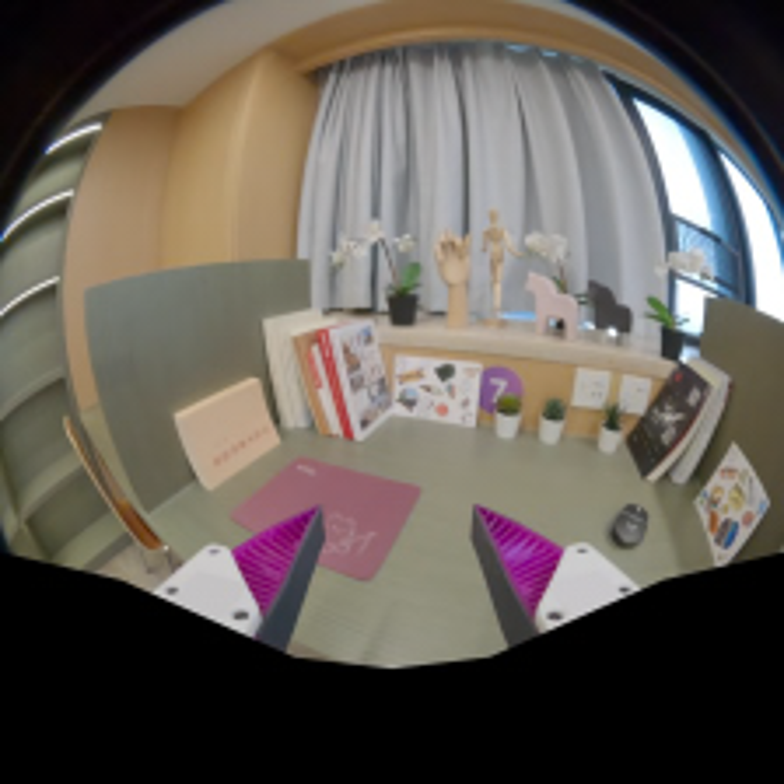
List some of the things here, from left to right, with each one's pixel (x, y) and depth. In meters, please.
1. book: [292, 407], 0.696 m
2. book: [306, 337], 0.634 m
3. book: [362, 393], 0.667 m
4. white orchid plant: [407, 278], 0.770 m
5. book: [425, 386], 0.736 m
6. wooden mannequin figure: [453, 253], 0.672 m
7. wooden mannequin figure: [495, 236], 0.708 m
8. small potted plant: [509, 407], 0.639 m
9. white orchid plant: [547, 246], 0.652 m
10. pink horse figurine: [551, 302], 0.641 m
11. small potted plant: [551, 421], 0.593 m
12. small potted plant: [610, 432], 0.532 m
13. black computer mouse: [628, 526], 0.319 m

